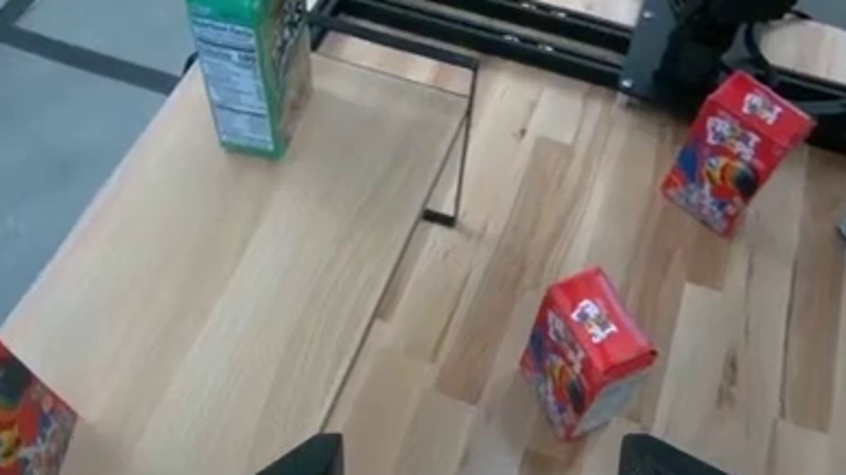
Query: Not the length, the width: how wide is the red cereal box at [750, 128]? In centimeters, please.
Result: About 7.3 cm.
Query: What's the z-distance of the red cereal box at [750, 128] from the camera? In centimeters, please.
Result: About 54.4 cm.
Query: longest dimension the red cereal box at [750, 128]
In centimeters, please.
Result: About 12.2 cm.
